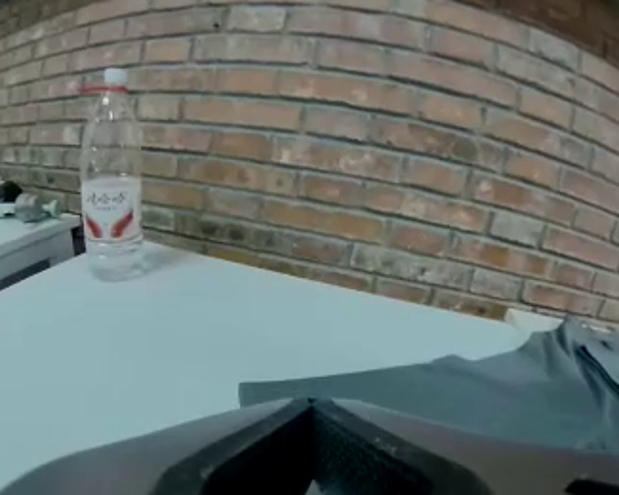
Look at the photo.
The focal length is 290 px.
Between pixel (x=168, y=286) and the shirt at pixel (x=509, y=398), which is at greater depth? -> pixel (x=168, y=286)
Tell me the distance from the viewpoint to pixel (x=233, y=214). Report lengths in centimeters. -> 55.9 cm
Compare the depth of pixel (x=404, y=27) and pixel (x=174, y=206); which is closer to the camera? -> pixel (x=404, y=27)
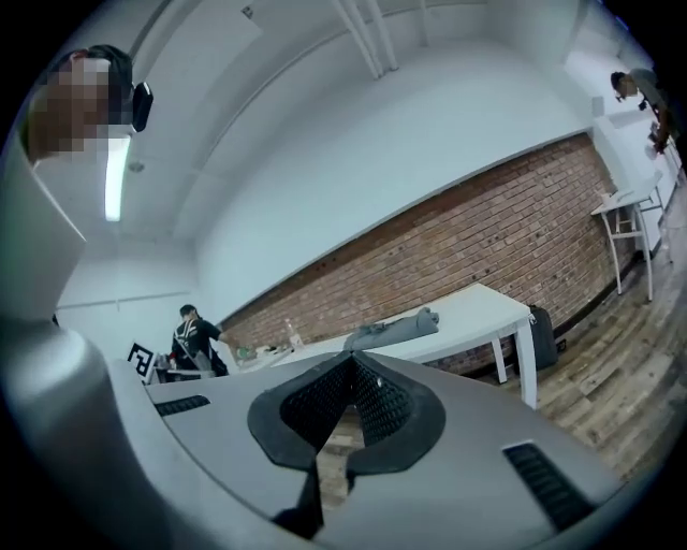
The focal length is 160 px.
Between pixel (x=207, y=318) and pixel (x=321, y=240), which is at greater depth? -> pixel (x=207, y=318)
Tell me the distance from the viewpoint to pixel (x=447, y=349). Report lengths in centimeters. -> 48.8 cm
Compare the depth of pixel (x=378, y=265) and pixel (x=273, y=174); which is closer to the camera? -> pixel (x=378, y=265)
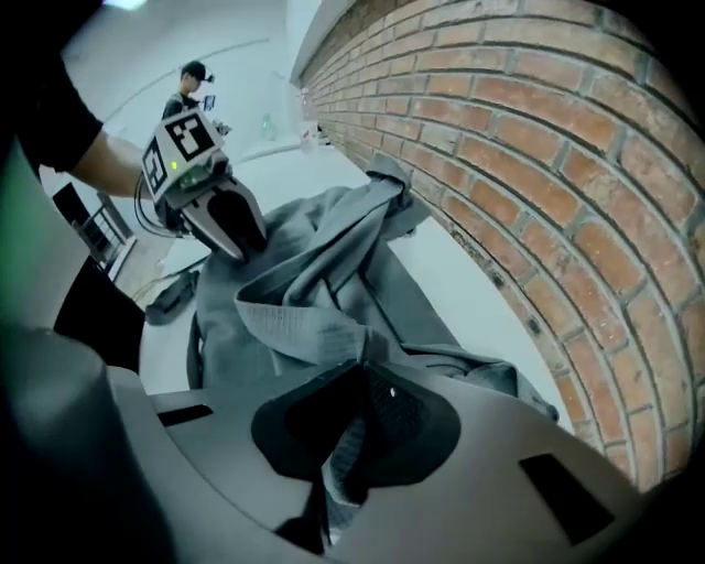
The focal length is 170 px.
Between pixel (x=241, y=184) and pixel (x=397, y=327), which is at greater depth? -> pixel (x=241, y=184)
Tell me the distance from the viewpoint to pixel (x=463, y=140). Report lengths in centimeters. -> 22.5 cm
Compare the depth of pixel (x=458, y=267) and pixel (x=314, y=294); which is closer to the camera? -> pixel (x=314, y=294)
